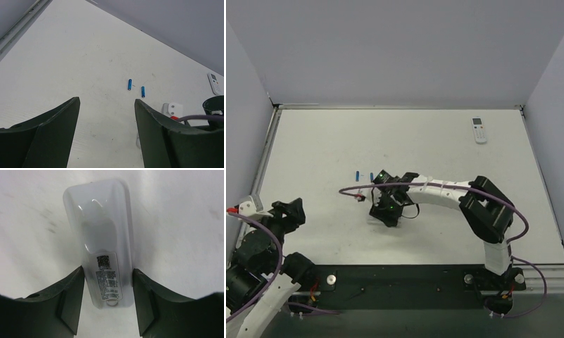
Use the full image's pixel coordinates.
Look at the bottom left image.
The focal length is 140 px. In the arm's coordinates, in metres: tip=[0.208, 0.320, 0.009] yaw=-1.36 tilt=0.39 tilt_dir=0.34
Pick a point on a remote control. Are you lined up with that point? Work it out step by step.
Remote control: pixel (101, 222)
Going straight down, the gripper lands at: (108, 270)
Offset right in the image ~ -0.004 m
Offset up in the image ~ 0.056 m
Image right, in the arm's axes = (cos(yaw), sin(yaw)) = (cos(-1.36), sin(-1.36)) = (0.209, -0.978)
Image up, in the arm's axes = (-sin(yaw), cos(yaw)) = (0.978, 0.209)
Move = offset right * image right + offset up * image up = -0.004 * (0.209, -0.978) + 0.056 * (0.978, 0.209) = (0.054, 0.016) m
Goal = tip + move = (0.208, 0.320) + (0.054, 0.016) = (0.262, 0.336) m
Distance to move = sqrt(0.054**2 + 0.016**2) = 0.056 m
Lined up (within 0.02 m)? 0.056 >= 0.02, so no
